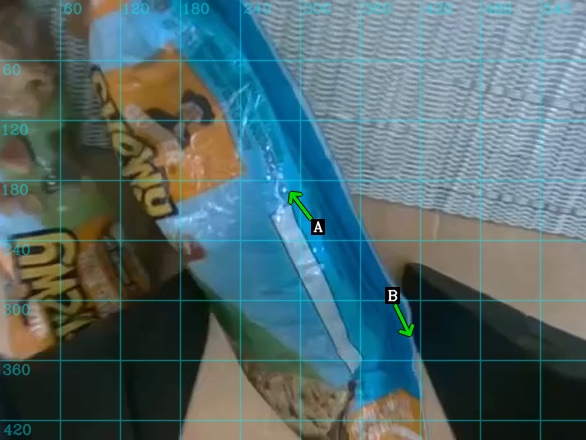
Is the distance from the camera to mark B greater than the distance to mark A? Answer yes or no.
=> yes
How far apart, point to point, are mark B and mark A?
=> ~5 centimetres
